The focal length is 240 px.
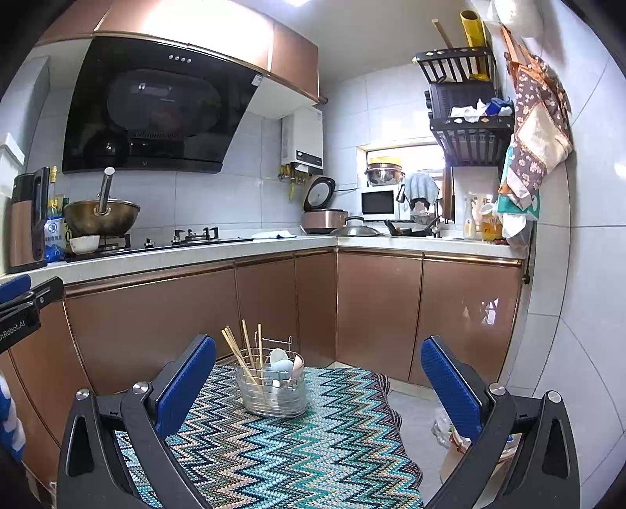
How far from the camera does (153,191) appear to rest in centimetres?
95.7

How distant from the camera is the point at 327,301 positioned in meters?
1.223

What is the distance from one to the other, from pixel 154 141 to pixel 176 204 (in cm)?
37.7

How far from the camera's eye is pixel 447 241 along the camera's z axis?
894 millimetres

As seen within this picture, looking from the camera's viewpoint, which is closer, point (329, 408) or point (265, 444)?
point (265, 444)

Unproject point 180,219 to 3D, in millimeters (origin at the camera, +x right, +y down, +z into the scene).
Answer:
(-723, -246, 1103)

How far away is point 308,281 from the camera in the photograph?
108.5cm

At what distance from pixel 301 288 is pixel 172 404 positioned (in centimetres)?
98.7

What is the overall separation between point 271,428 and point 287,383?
4.36 inches

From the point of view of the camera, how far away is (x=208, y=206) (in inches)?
48.24

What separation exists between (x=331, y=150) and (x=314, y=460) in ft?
6.456

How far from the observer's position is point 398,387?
1094 millimetres

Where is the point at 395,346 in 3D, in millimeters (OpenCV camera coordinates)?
(378, 392, 1099)

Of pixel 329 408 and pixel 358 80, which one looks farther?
pixel 358 80

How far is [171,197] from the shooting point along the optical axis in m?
1.038

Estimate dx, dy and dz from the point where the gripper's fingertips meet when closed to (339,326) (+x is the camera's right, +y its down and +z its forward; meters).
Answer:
(0.110, 0.290, 1.166)

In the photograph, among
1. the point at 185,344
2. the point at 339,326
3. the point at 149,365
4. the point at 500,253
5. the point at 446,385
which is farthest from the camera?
the point at 339,326

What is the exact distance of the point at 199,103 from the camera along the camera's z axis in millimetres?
791

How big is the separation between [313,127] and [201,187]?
978mm

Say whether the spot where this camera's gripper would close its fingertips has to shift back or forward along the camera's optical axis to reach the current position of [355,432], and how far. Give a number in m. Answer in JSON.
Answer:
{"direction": "forward", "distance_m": 0.260}

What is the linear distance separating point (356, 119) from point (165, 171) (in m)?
1.440

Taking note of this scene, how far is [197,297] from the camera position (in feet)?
2.197

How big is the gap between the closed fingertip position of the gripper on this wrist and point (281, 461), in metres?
0.362

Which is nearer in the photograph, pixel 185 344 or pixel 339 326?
pixel 185 344

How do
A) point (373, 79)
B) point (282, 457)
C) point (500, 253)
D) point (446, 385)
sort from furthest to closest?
point (373, 79) → point (500, 253) → point (282, 457) → point (446, 385)

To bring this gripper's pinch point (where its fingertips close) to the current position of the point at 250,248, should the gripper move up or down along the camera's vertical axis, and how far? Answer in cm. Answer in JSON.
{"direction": "up", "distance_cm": 9.8}

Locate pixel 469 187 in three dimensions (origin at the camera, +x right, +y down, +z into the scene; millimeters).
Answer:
(938, -492, 1231)
